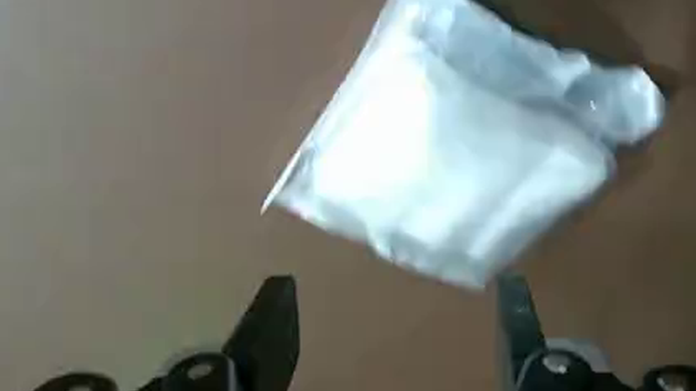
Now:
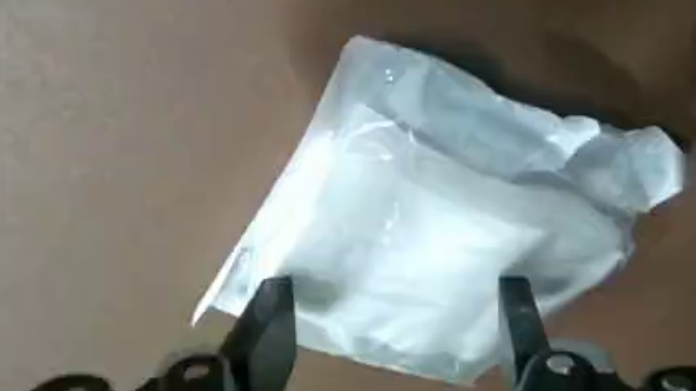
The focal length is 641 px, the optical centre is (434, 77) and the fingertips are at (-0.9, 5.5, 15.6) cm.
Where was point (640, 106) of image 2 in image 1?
[630, 55]
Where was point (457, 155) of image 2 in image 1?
[477, 79]
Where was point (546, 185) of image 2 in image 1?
[545, 109]
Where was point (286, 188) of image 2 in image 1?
[343, 99]
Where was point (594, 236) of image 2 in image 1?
[582, 157]
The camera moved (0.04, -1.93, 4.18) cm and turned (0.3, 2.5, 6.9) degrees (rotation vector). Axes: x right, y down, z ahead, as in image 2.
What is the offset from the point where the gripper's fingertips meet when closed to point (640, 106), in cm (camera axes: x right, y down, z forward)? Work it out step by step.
In image 1: (630, 55)
Lens distortion: small
With the camera's turn undone = (630, 55) rotated by (-0.3, -2.5, -6.9) degrees = (596, 37)
Parallax in y = 37 - 106 = -69 px
Pixels from centre = 37 - 77 = -40 px
Depth = (focal length * move down - pixels from centre * move ahead) / parallax = (641 * (-1.93) - (-40) * 4.18) / (-69) = (-1237.13 - (-167.2)) / (-69) = -1069.93 / (-69) = 15.5 cm
Right of the camera = (x - centre x) * depth / focal length = (640 - 434) * 15.5 / 641 = 5.0 cm
Down from the camera = (y - centre y) * depth / focal length = (106 - 77) * 15.5 / 641 = 0.7 cm
From the fingertips = (right, down, depth) - fingertips = (5.0, 0.7, 15.5) - (-0.9, 5.5, 15.6) = (5.9, -4.8, -0.1) cm
Would the fingertips close on that exact spot? no
